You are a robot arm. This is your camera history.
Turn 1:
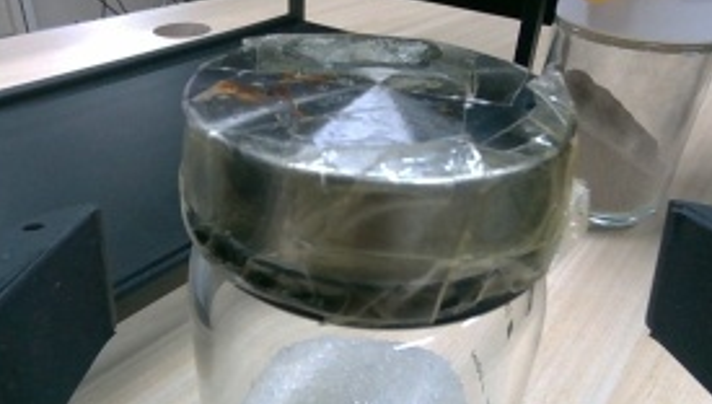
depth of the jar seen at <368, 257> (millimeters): 62
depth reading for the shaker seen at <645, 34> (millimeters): 192
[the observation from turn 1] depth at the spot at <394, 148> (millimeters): 64
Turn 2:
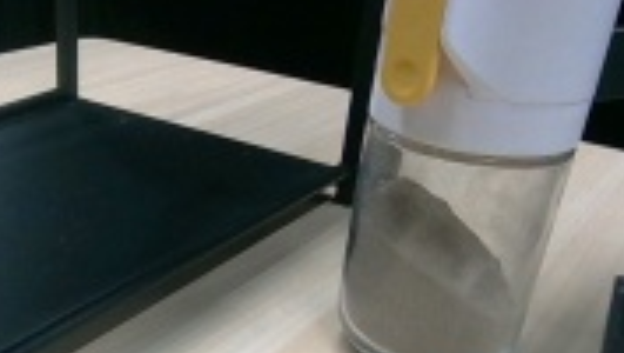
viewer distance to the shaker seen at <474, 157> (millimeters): 223
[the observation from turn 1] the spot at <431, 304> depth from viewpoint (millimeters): 66
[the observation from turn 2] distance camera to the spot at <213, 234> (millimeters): 312
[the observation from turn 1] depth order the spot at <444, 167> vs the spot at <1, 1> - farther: spot at <1, 1>
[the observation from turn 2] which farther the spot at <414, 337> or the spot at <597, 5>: spot at <414, 337>
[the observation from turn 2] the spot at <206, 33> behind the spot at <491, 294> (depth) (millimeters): 987
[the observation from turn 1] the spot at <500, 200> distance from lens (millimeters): 62
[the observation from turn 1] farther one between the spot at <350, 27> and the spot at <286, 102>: spot at <350, 27>
